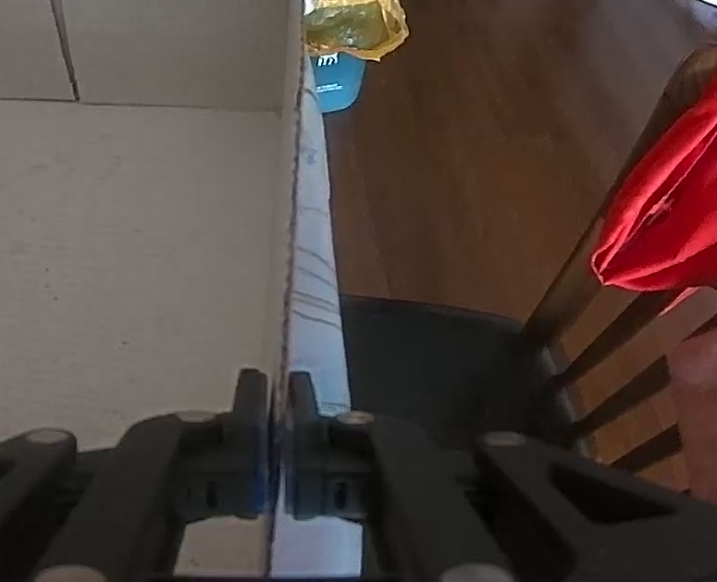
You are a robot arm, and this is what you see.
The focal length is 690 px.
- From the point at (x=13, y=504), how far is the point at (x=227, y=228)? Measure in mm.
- Approximately 179 millimeters.
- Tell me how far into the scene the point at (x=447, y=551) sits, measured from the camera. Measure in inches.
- It's roughly 2.6 inches from the lens.
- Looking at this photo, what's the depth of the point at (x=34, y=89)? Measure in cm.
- 25.9 centimeters.
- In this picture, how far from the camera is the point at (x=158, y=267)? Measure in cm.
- Estimated at 22.9 centimeters.
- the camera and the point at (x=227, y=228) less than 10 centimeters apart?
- no
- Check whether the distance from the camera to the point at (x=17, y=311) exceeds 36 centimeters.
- no
